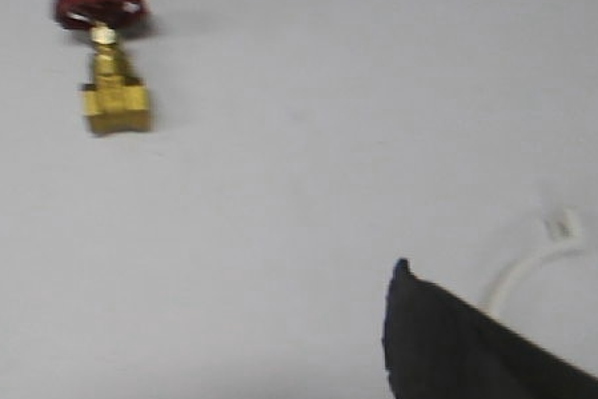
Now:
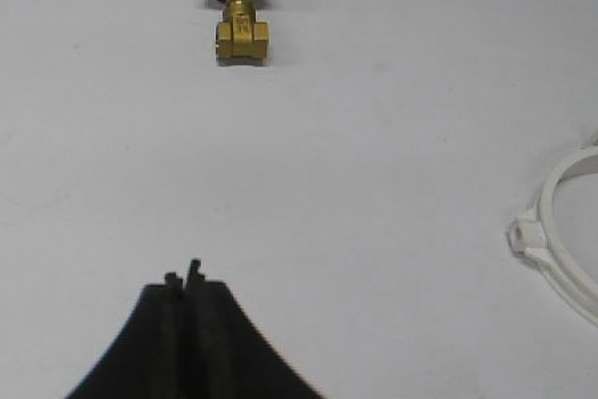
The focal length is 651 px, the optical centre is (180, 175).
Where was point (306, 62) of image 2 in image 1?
[202, 117]
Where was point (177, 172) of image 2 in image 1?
[42, 313]
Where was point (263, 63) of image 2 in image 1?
[147, 127]
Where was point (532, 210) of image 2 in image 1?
hidden
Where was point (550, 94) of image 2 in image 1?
[508, 135]
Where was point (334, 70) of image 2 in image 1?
[237, 127]
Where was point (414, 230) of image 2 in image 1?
[330, 366]
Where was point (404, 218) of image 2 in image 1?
[318, 349]
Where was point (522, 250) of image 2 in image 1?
hidden
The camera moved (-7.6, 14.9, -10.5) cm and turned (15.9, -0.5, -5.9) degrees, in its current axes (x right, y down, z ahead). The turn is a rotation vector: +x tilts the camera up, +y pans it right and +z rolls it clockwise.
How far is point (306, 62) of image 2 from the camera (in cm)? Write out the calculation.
Same point in image 1: (202, 117)
Lens distortion: small
With the camera's turn undone = (202, 117) rotated by (-15.9, 0.5, 5.9) degrees = (205, 302)
Disparity in y = 302 - 62 = 240 px
Pixels from centre = 302 - 175 = 127 px
Depth = (focal length * move down - pixels from centre * move ahead) / disparity = (651 * 14.9 - 127 * (-10.5)) / 240 = (9699.9 - (-1333.5)) / 240 = 11033.4 / 240 = 46.0 cm
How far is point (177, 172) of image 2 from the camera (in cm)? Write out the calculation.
Same point in image 1: (42, 313)
Lens distortion: small
With the camera's turn undone = (42, 313) rotated by (-15.9, 0.5, 5.9) degrees = (9, 501)
Disparity in y = 501 - 172 = 329 px
Pixels from centre = 501 - 175 = 326 px
Depth = (focal length * move down - pixels from centre * move ahead) / disparity = (651 * 14.9 - 326 * (-10.5)) / 329 = (9699.9 - (-3423)) / 329 = 13122.9 / 329 = 39.9 cm
